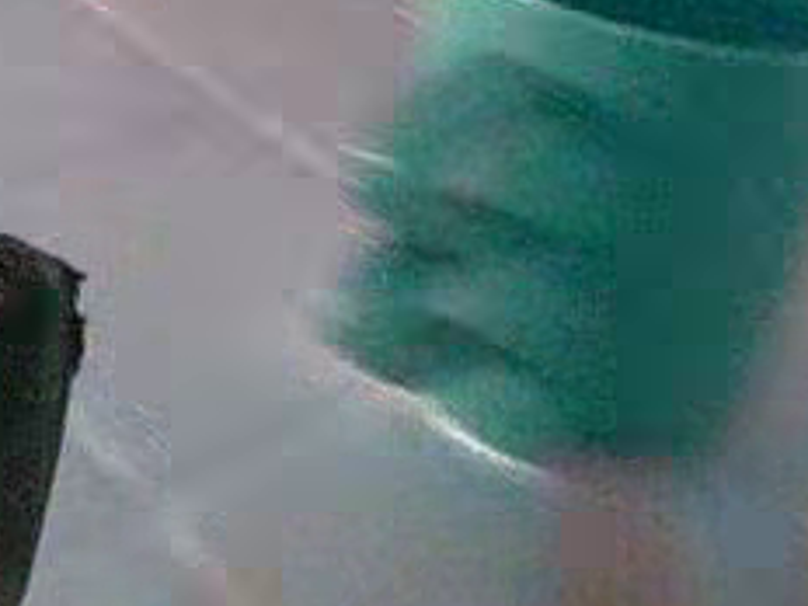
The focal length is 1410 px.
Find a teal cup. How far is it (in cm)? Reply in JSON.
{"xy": [590, 189], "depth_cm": 22.4}
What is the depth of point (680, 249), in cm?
22.9
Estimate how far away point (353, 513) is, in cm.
24.6
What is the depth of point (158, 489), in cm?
24.4
